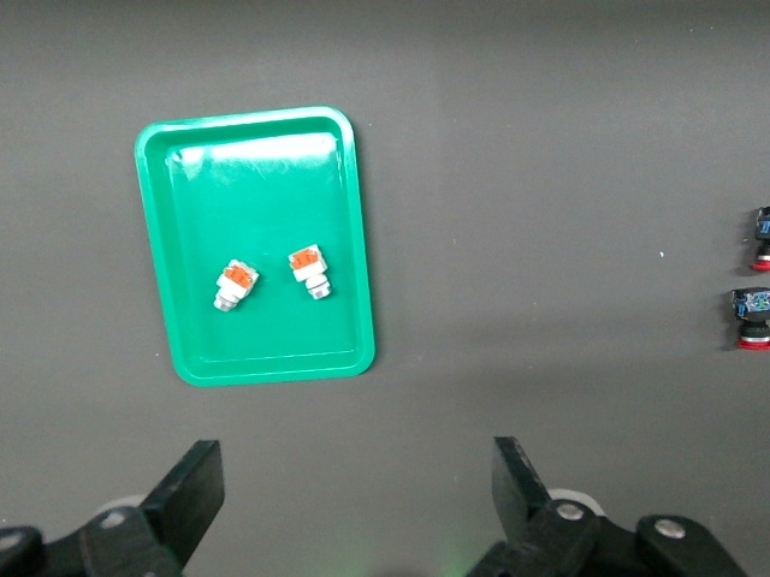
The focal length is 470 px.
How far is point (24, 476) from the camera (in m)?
0.676
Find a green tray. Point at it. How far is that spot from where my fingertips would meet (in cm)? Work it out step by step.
Where the fingertips would meet: pixel (359, 469), depth ≈ 16.4 cm
Green tray: pixel (255, 186), depth ≈ 58.5 cm
Ahead = object depth - fingertip depth = 58.5 - 16.4 = 42.1 cm
Right of the fingertips ≈ -15.7 cm
Down from the fingertips ≈ -19.7 cm
Distance = √(ahead² + right² + down²) = √(42.1² + (-15.7)² + (-19.7)²) = 49.1 cm
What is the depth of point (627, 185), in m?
0.571
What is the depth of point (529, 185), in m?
0.574
